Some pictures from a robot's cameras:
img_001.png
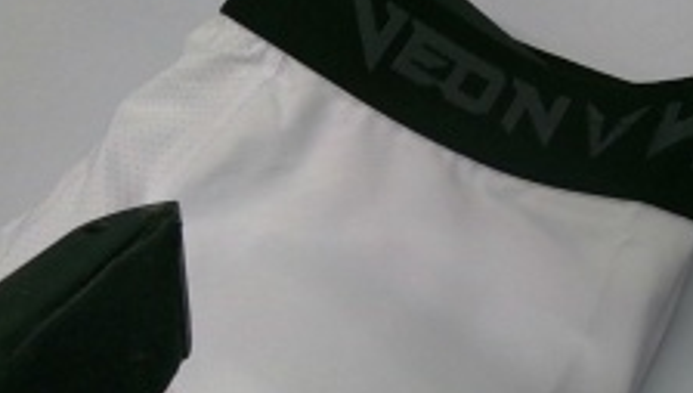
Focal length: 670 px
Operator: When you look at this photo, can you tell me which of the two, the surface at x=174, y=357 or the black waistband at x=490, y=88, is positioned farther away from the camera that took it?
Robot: black waistband at x=490, y=88
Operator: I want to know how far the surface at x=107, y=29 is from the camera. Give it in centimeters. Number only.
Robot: 28.8
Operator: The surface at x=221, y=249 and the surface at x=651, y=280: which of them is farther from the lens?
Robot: surface at x=221, y=249
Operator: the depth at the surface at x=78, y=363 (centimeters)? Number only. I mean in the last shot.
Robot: 6.9
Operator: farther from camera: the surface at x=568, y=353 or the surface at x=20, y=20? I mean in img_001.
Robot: surface at x=20, y=20
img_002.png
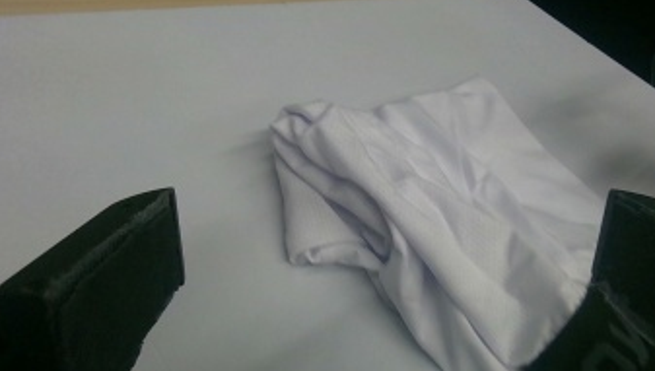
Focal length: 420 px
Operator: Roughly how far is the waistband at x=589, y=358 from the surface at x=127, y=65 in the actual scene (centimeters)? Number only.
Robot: 27.4
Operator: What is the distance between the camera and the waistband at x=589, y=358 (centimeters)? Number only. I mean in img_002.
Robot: 15.5
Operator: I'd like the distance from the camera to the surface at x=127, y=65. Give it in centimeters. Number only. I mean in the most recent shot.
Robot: 25.2
